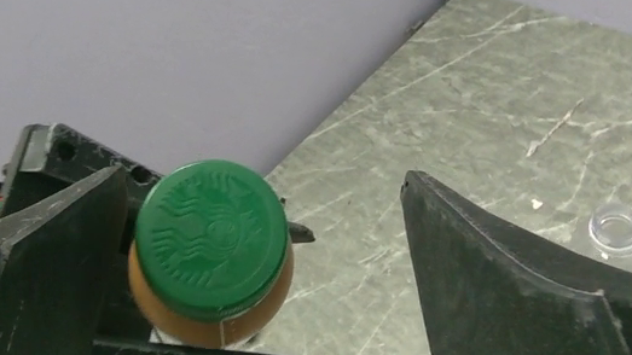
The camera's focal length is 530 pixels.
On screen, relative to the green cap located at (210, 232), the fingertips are higher.
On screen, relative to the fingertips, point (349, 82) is higher.
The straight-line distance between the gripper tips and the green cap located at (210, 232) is 25 mm.
